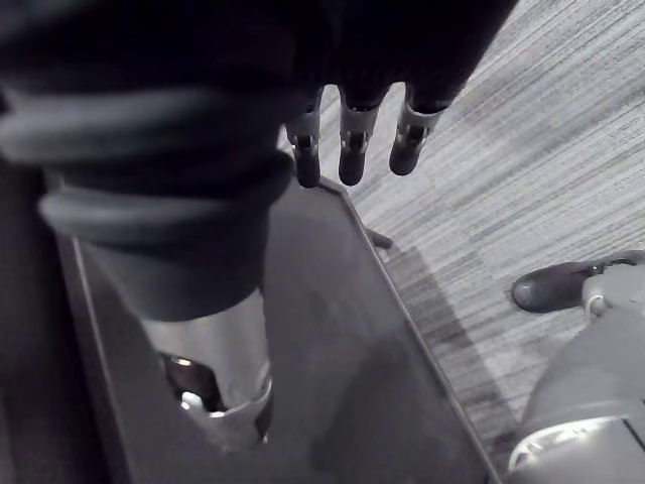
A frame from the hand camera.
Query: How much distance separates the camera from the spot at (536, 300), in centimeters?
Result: 50.5 centimeters
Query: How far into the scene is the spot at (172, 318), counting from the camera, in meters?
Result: 0.062 meters
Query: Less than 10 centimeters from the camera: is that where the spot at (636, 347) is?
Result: no
